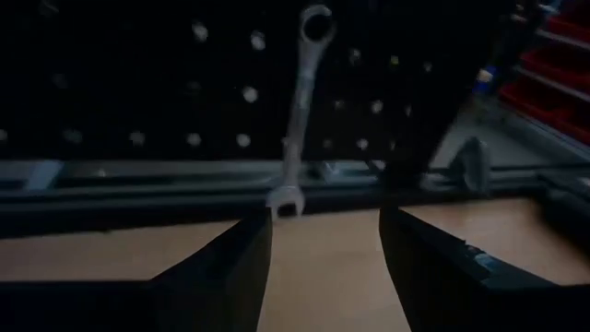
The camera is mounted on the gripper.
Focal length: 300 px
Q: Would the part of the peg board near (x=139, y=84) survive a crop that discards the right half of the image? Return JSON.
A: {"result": "yes"}
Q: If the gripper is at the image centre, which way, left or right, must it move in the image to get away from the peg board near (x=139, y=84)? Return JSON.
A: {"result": "right"}
